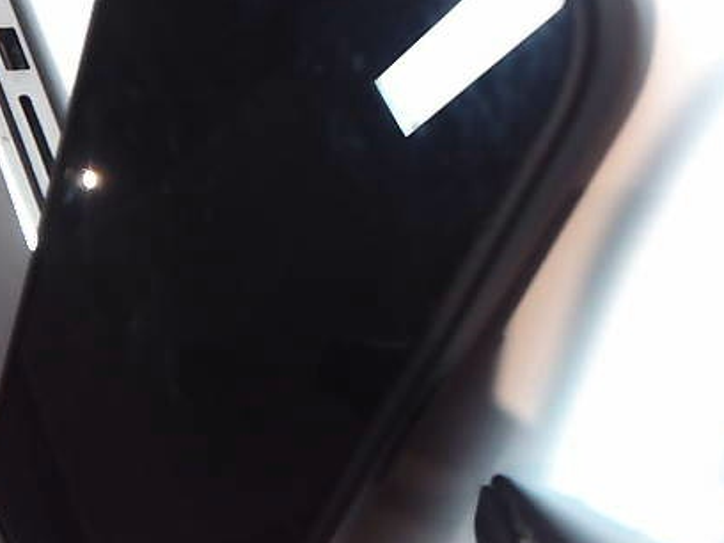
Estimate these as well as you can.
tool tip to the black phone, distance please
Round it. Roughly 5 cm.
